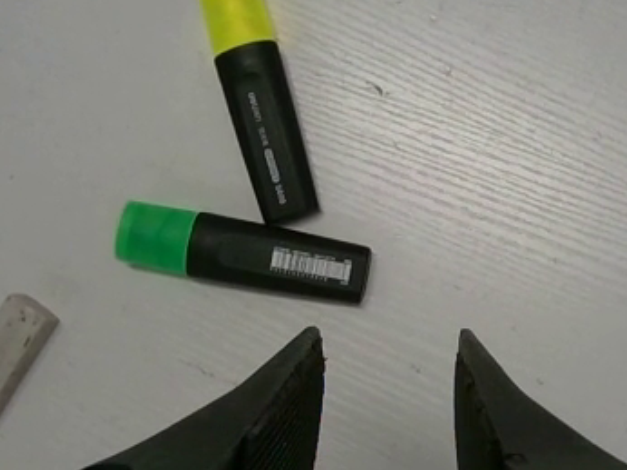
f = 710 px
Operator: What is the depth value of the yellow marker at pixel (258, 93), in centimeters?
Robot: Roughly 30.1 cm from the viewpoint.
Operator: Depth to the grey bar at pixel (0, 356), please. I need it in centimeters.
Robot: The depth is 31.9 cm.
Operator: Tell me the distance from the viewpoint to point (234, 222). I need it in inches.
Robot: Maybe 11.9 in.
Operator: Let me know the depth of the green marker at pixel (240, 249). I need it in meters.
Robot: Approximately 0.296 m.
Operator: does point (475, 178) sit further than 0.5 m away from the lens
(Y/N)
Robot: N
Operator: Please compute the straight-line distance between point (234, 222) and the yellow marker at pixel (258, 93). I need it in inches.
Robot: That's roughly 2.1 in.
